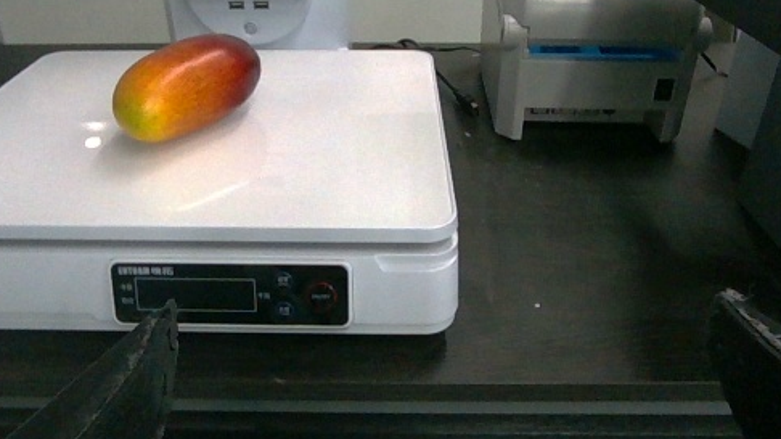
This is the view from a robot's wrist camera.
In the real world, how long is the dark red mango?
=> 10.7cm.
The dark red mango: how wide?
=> 5.8cm.
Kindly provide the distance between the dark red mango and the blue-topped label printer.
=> 35.8cm.
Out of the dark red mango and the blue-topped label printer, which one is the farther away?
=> The blue-topped label printer.
